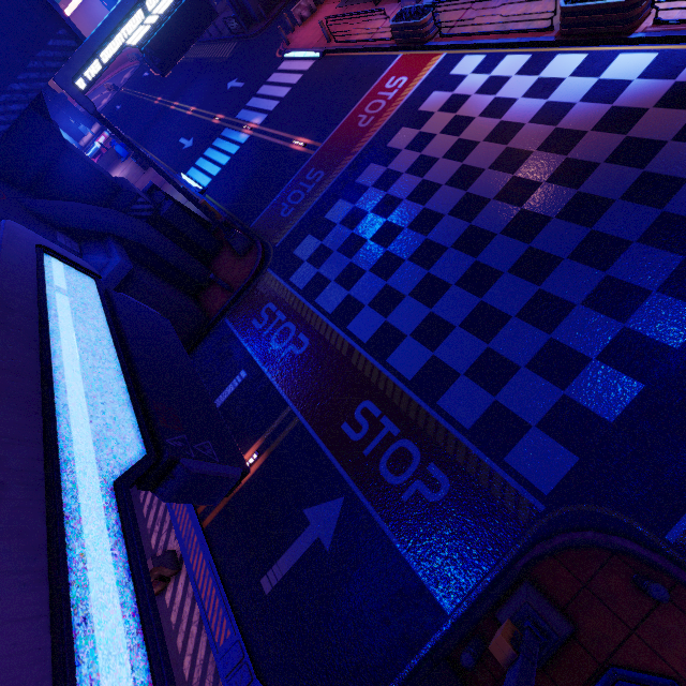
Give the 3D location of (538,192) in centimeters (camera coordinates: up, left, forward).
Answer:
(402, -522, 916)

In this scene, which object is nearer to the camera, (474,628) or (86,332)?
(86,332)

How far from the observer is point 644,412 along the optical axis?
621 centimetres

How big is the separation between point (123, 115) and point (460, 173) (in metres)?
46.7

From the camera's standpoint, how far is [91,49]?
924cm

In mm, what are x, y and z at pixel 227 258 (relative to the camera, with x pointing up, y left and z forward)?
(3697, 5063, 15070)

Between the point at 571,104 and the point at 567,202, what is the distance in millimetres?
3596

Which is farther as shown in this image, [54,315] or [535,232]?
[535,232]

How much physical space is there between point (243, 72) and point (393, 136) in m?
19.4

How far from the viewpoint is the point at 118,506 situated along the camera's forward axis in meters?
1.64

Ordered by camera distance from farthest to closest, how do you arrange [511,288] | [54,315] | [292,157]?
[292,157]
[511,288]
[54,315]

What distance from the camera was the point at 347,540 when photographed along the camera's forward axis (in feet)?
25.6

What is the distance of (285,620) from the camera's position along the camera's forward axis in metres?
7.73

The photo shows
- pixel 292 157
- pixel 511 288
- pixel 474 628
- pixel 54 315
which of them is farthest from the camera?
pixel 292 157

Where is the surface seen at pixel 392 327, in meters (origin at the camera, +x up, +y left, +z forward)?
(0.44, -1.40, 9.62)

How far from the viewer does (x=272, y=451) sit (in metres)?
9.84

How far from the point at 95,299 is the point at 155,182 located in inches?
1007

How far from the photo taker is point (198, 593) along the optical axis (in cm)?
900

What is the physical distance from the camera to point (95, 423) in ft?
6.53

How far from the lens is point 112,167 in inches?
1249

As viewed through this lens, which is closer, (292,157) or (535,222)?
(535,222)

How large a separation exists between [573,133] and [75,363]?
1227cm

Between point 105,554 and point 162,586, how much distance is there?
10.9 metres
